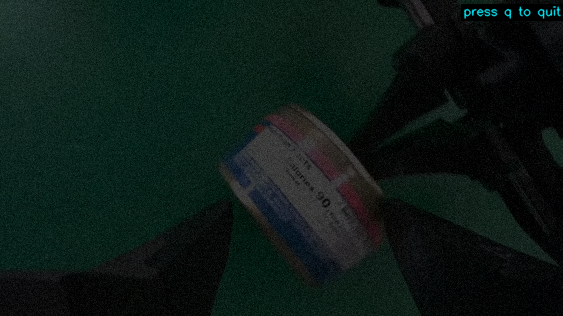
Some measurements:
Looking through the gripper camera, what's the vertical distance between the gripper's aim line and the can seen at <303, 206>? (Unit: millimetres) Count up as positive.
+5
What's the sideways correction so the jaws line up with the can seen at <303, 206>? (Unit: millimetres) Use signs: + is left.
+3
